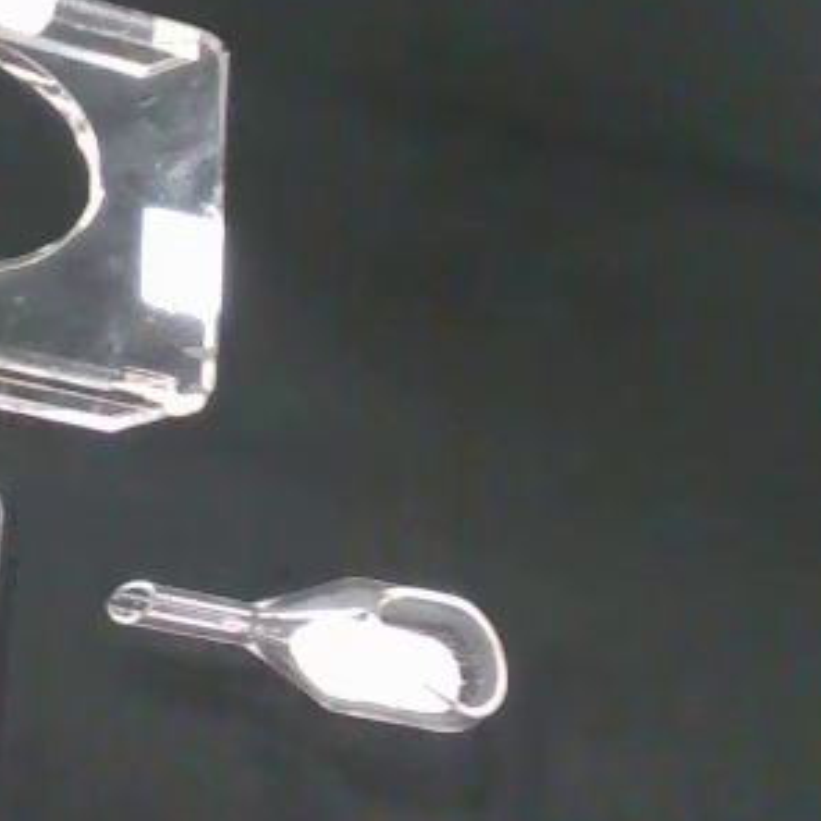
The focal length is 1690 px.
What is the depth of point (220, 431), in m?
0.470
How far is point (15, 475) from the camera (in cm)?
44.0
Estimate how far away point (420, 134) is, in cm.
55.8
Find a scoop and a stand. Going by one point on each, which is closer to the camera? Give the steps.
Scoop: pixel (348, 647), depth ~ 43.8 cm
Stand: pixel (151, 248), depth ~ 24.9 cm
Depths: 24.9 < 43.8
Answer: stand
